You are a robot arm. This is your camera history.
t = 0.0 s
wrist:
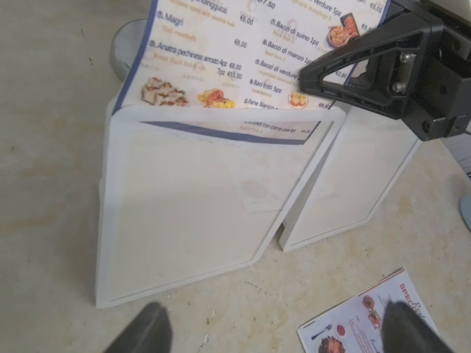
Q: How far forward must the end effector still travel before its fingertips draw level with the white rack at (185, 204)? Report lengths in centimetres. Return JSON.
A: {"answer_cm": 12.5}
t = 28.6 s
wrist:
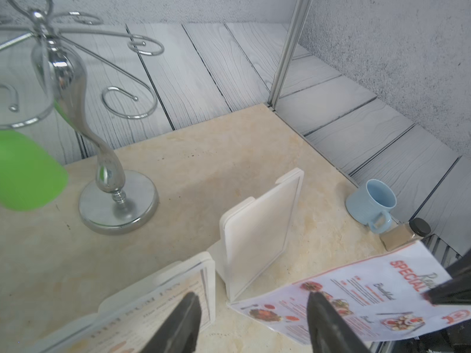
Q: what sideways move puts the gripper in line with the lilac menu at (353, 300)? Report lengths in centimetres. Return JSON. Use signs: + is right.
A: {"right_cm": 9.2}
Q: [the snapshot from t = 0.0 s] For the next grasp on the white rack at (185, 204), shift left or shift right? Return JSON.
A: {"answer": "left"}
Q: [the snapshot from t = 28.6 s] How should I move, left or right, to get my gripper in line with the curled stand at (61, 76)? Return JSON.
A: {"answer": "left"}
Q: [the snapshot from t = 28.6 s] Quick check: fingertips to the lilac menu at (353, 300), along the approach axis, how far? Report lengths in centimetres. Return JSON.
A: {"answer_cm": 5.0}
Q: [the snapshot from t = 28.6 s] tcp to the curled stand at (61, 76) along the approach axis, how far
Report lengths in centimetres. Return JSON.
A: {"answer_cm": 19.4}
